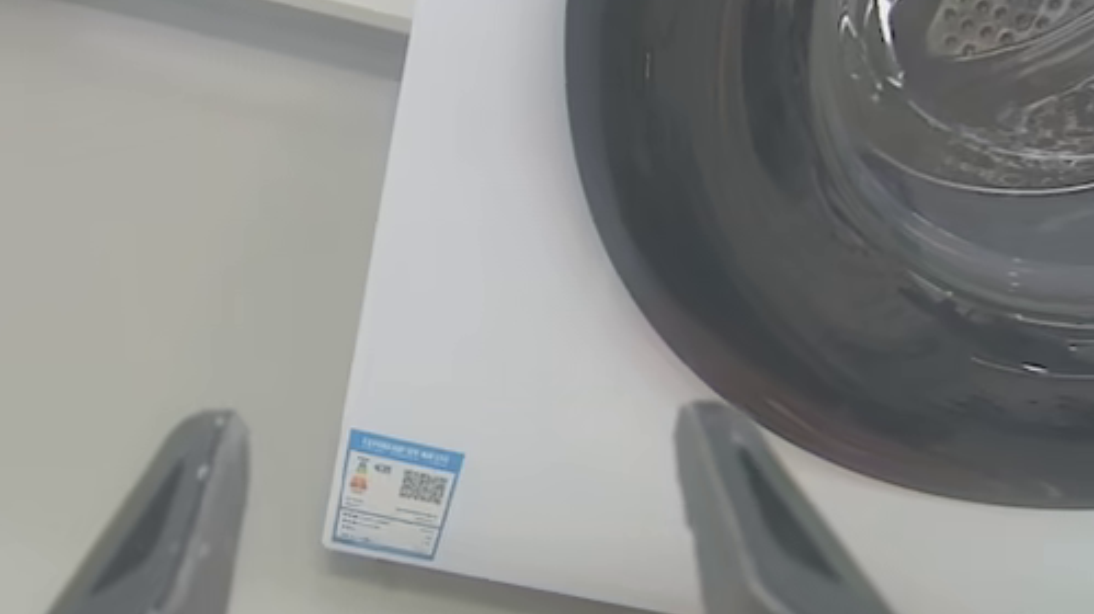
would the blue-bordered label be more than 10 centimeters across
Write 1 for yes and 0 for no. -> 0
